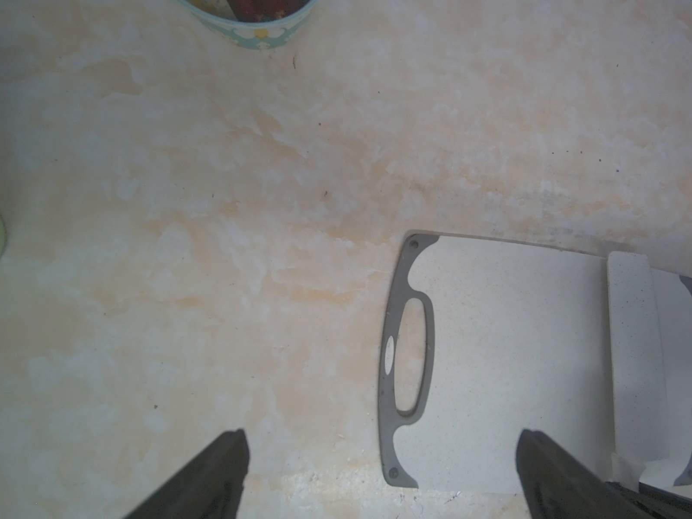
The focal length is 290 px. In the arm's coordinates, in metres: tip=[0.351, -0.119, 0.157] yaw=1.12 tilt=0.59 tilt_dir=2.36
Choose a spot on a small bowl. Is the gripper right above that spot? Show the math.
Small bowl: at (264, 35)
Going straight down, the gripper lands at: (333, 352)
Gap right in the image ≈ -0.051 m
Gap up in the image ≈ 0.205 m
Image right, in the arm's axes = (cos(yaw), sin(yaw)) = (cos(1.12), sin(1.12)) = (0.436, 0.900)
Image up, in the arm's axes = (-sin(yaw), cos(yaw)) = (-0.900, 0.436)
Move = gap right × image right + gap up × image up = -0.051 × (0.436, 0.900) + 0.205 × (-0.900, 0.436) = (-0.207, 0.043) m
New position = tip + move = (0.351, -0.119) + (-0.207, 0.043) = (0.144, -0.076) m
Length of the move = √((-0.207)² + 0.043²) = 0.211 m
Lined up (within 0.02 m)? 0.211 ≥ 0.02, so no
